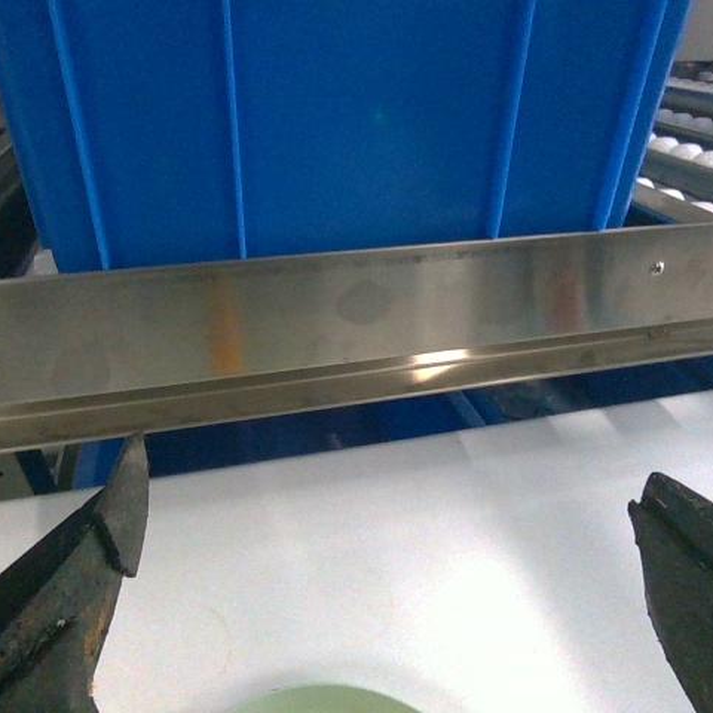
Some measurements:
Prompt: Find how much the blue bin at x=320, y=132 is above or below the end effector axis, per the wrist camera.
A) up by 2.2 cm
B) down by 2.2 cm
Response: A

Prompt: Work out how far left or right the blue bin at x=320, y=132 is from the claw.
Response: left by 1.2 cm

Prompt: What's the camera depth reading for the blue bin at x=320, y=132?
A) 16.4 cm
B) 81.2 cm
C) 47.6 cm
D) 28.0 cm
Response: D

